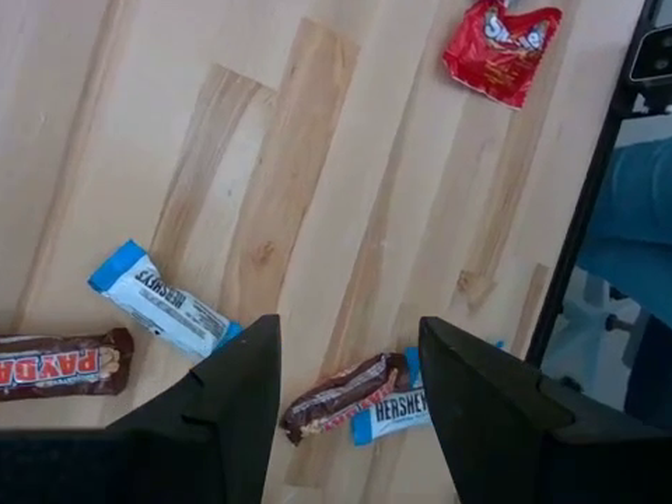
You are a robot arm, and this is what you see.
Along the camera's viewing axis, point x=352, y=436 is 33.2 centimetres out.
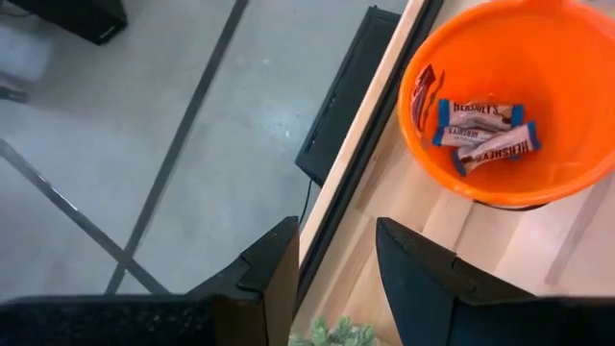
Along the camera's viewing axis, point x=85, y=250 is 177.3 centimetres out.
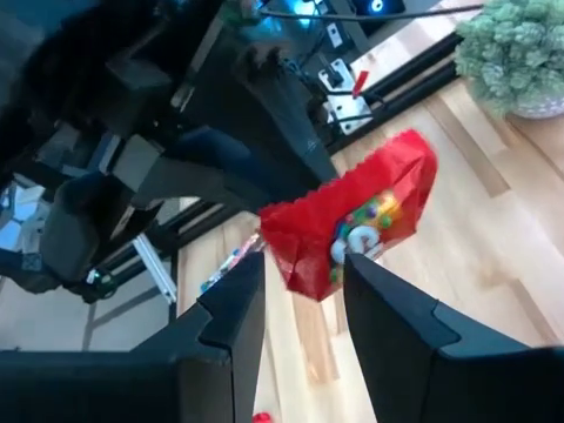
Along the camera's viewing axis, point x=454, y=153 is 50.0 centimetres out.
